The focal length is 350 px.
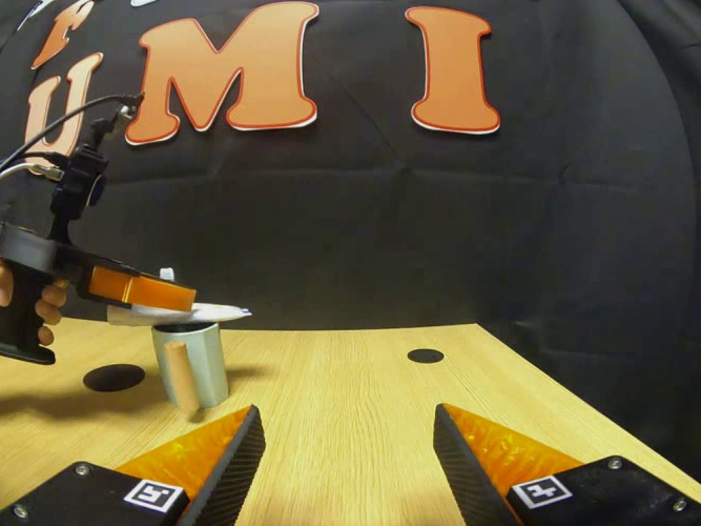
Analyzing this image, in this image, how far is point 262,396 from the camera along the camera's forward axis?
1.129ft

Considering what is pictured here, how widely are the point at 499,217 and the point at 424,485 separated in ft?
1.571

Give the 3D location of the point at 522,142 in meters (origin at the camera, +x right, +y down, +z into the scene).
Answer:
(0.300, -0.238, 0.493)

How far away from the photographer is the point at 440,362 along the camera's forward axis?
1.421 ft

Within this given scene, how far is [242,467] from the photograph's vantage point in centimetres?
9.9

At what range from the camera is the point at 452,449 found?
0.105 metres

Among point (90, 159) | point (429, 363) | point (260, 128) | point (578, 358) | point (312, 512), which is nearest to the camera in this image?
point (312, 512)

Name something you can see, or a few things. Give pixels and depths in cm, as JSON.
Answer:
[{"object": "cup", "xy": [198, 356], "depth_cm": 29.9}]

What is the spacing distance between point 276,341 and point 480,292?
0.368 m

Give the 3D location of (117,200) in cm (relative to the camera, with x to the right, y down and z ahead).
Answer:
(-42.7, -13.3, 49.8)

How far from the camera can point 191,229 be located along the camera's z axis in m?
0.523

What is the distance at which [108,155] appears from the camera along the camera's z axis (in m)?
0.473

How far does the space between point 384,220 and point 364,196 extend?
5.4cm

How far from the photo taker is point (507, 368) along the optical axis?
15.50 inches

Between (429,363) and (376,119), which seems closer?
(429,363)

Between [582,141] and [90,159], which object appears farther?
[582,141]

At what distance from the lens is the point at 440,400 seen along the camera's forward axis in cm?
33.1

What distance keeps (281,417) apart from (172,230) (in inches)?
15.88
